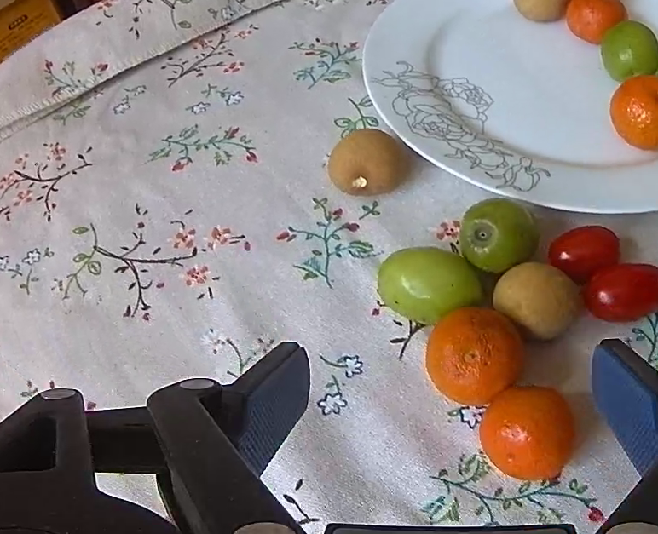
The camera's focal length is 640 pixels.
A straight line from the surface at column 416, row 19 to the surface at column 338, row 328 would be 0.177 metres long.
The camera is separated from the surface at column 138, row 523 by 0.066 metres.
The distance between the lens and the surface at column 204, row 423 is 0.096 metres.
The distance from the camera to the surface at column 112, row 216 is 0.279 metres.
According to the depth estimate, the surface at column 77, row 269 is 0.266 metres from the camera.
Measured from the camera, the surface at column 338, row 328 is 0.232 metres away.
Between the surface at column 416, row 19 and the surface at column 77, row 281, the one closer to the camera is the surface at column 77, row 281.
